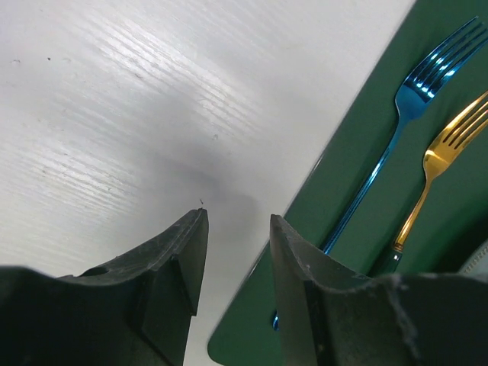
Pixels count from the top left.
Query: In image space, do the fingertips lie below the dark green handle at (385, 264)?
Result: No
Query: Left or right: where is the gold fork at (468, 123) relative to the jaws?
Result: Right
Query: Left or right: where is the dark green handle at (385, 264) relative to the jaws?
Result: Right
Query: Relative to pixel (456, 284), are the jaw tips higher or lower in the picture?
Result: Higher
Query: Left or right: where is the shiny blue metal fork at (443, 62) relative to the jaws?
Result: Right
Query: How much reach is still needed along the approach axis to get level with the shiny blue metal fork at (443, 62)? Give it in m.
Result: 0.084 m
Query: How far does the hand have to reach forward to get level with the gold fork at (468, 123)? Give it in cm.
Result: 7.0 cm
